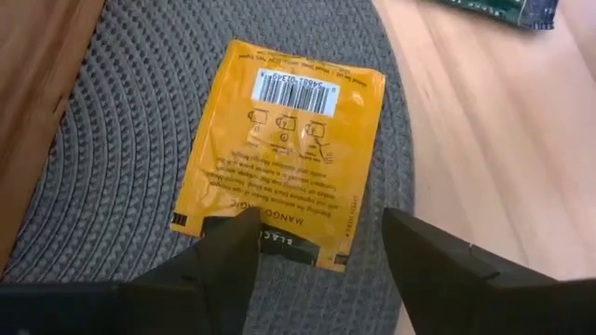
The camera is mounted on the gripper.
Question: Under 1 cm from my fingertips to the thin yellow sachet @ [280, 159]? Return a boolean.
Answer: false

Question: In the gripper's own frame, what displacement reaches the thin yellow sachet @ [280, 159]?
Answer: left: 1.6 cm, up: 2.1 cm, forward: 0.6 cm

